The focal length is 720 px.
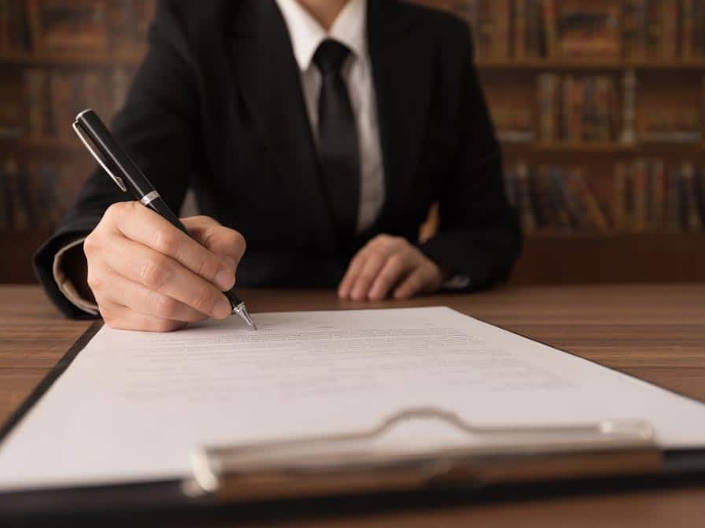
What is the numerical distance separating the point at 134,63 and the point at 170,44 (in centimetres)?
142

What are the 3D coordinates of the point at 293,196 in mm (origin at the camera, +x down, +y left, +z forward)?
(-101, 87, 1069)

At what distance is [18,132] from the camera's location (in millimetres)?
2369

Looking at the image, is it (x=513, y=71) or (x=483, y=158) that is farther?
(x=513, y=71)

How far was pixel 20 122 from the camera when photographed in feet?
7.85

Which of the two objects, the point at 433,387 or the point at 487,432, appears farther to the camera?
the point at 433,387

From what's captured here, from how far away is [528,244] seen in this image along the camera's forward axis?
2.55 m

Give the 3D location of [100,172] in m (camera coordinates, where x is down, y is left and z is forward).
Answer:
(-0.10, 0.29, 0.82)

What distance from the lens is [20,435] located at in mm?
295

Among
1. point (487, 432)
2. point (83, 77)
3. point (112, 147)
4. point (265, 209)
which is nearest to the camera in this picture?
point (487, 432)

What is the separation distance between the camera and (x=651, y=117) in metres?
2.55

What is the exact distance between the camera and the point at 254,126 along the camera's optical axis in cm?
108

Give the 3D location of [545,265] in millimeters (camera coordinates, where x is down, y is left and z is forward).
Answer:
(4, -695, 2583)

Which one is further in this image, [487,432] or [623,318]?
[623,318]

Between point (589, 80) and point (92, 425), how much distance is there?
7.96 feet

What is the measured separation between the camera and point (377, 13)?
4.03 ft

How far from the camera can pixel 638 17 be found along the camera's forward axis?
243 centimetres

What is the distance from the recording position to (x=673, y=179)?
2512 mm

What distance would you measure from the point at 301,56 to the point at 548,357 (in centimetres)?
77

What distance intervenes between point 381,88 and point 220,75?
26 cm

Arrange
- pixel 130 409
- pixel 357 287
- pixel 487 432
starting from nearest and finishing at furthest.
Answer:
pixel 487 432, pixel 130 409, pixel 357 287

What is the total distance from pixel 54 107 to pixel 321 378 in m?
2.26

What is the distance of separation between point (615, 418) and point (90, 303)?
1.75 feet
